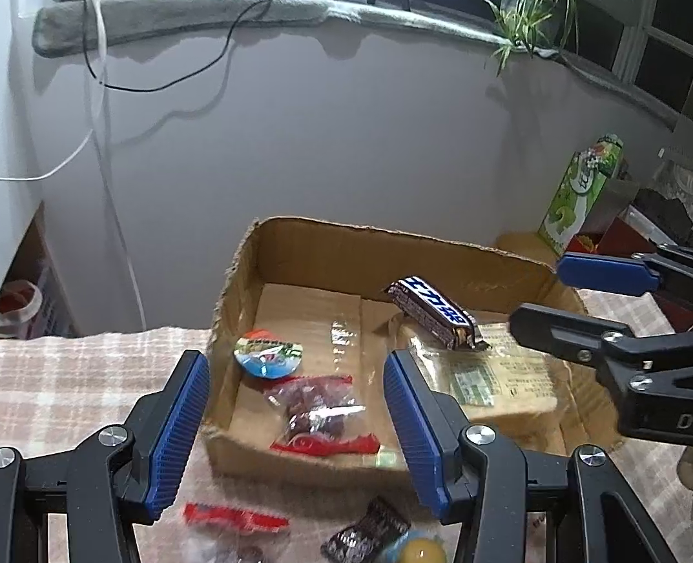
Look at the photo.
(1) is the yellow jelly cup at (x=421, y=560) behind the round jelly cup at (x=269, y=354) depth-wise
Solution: no
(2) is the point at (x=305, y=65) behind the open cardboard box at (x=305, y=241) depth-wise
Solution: yes
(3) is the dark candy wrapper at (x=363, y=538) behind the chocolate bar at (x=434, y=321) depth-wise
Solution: no
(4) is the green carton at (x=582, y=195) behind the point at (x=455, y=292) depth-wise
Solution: yes
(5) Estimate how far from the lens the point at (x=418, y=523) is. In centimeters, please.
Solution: The point at (x=418, y=523) sits about 20.4 centimeters away.
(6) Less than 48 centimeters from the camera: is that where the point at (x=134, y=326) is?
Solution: no
